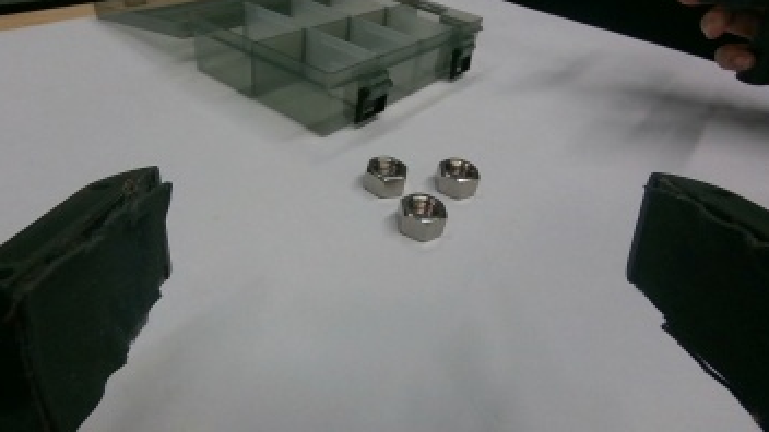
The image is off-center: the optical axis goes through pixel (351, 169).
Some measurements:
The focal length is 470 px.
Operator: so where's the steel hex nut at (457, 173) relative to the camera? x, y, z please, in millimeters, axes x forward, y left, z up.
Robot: (259, -58, -2)
